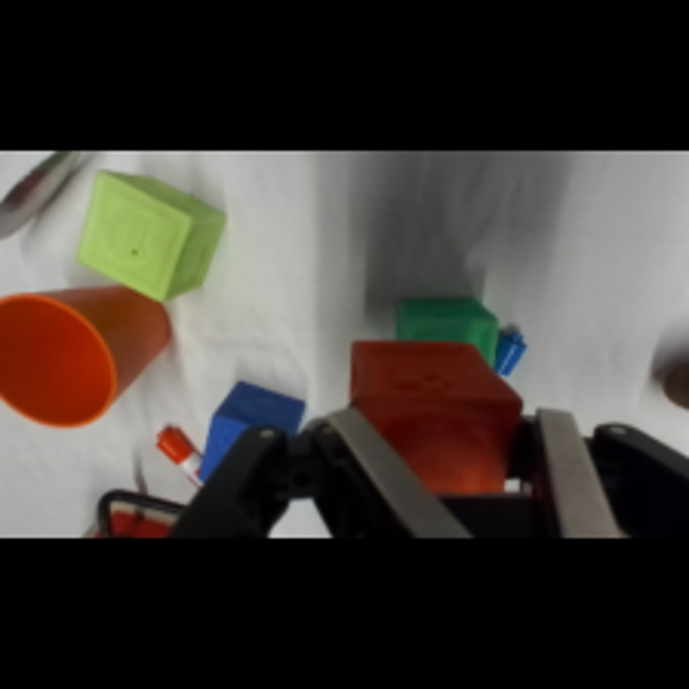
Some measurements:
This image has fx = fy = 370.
camera to the red cube @ (432, 413) distance pls
Answer in a sentence.
The red cube @ (432, 413) has a depth from the camera of 0.121 m.
What is the depth value of the point at (333, 435)? Answer in a sentence.
The point at (333, 435) appears at a camera distance of 0.107 m.
From the camera's point of view, is the point at (398, 376) or the green cube @ (447, 327) farther away? Answer in a sentence.
When the green cube @ (447, 327) and the point at (398, 376) are compared by camera distance, the farther is the green cube @ (447, 327).
How far away from the viewer does the point at (63, 379) sit? Tell me briefly.
The point at (63, 379) sits 0.236 m from the camera.
Tell me the distance between the red cube @ (432, 413) and the green cube @ (447, 327). Answer in a sentence.
The 3D distance between the red cube @ (432, 413) and the green cube @ (447, 327) comes to 0.097 m.
What is the depth value of the point at (629, 367)? Tell me briefly.
The point at (629, 367) sits 0.259 m from the camera.
